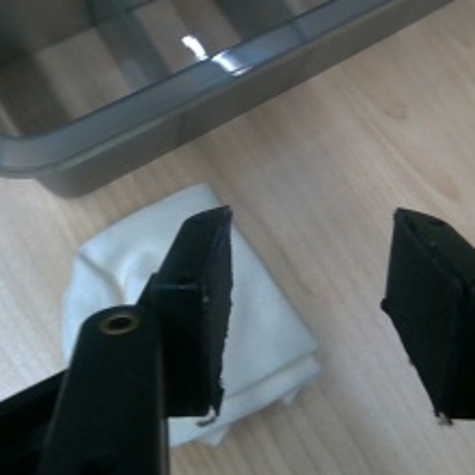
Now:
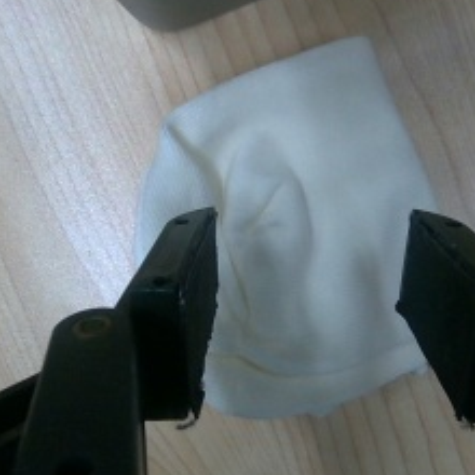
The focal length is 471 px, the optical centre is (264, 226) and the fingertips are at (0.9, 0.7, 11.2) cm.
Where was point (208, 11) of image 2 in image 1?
[101, 181]
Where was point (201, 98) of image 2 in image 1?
[100, 234]
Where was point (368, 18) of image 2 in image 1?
[207, 173]
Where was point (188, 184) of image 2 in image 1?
[97, 291]
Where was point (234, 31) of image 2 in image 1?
[119, 192]
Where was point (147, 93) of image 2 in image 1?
[62, 241]
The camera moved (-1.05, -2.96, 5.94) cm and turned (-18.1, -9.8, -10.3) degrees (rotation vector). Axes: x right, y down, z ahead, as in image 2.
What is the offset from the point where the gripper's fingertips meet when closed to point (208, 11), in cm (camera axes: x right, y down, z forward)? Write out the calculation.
Match in image 1: (101, 181)
Lens distortion: small
Without the rotation = (101, 181) rotated by (18.1, 9.8, 10.3) degrees = (201, 3)
Disparity in y = 3 − 11 = -8 px, too small to triangulate
Estimated depth ≈ 12.6 cm
Right of the camera = (x − centre x) × depth / focal length = (208 − 264) × 12.6 / 471 = -1.5 cm
Down from the camera = (y − centre y) × depth / focal length = (11 − 226) × 12.6 / 471 = -5.8 cm
Offset = (right, down, depth) − fingertips = (-1.5, -5.8, 12.6) − (0.9, 0.7, 11.2) = (-2.4, -6.5, 1.4) cm
Between the fingers? no
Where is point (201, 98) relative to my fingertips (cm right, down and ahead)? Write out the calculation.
Match in image 1: (100, 234)
Lens distortion: small
Without the rotation = (100, 234) rotated by (18.1, 9.8, 10.3) degrees = (195, 61)
Disparity in y = 61 − 98 = -37 px
Pixels from centre = 61 − 226 = -165 px
Depth = (focal length × move down − pixels from centre × move ahead) / disparity = (471 × (-2.96) − (-165) × 5.94) / (-37) = (-1394.16 − (-980.1)) / (-37) = -414.06 / (-37) = 11.2 cm
Right of the camera = (x − centre x) × depth / focal length = (201 − 264) × 11.2 / 471 = -1.5 cm
Down from the camera = (y − centre y) × depth / focal length = (98 − 226) × 11.2 / 471 = -3.0 cm
Offset = (right, down, depth) − fingertips = (-1.5, -3.0, 11.2) − (0.9, 0.7, 11.2) = (-2.4, -3.7, 0.0) cm
Between the fingers? no
